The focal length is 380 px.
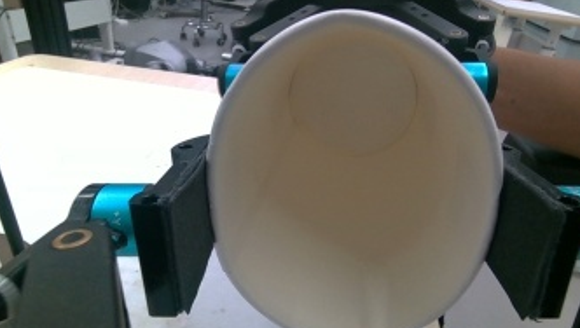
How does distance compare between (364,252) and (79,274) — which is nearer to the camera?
(79,274)

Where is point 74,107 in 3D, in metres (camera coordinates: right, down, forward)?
(-0.246, -0.065, 0.442)

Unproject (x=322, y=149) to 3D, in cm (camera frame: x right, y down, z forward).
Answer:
(1.2, -0.5, 13.9)

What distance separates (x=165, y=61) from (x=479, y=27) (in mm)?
2130

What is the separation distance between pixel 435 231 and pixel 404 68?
0.176 feet

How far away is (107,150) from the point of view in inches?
14.45

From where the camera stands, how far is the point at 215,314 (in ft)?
0.732

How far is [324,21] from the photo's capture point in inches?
2.82

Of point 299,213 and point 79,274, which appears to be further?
point 299,213

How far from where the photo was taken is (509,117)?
282 millimetres

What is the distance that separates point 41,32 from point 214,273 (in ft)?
4.453

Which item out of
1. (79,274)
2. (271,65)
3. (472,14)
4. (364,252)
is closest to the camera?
(79,274)

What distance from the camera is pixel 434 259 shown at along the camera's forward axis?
92mm

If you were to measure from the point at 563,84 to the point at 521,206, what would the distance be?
0.253m

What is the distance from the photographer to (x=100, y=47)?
264.5cm

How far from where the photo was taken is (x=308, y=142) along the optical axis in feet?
0.456

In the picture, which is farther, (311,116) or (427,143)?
(311,116)

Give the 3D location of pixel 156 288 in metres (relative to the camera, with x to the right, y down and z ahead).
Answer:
(-0.026, 0.024, 0.076)

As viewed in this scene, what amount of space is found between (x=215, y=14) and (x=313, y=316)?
4.267 m

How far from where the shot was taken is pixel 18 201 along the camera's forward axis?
29.4 cm

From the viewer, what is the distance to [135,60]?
2.172 m

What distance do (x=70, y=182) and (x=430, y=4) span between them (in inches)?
11.81

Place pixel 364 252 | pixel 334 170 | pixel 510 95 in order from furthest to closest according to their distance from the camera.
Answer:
1. pixel 510 95
2. pixel 334 170
3. pixel 364 252
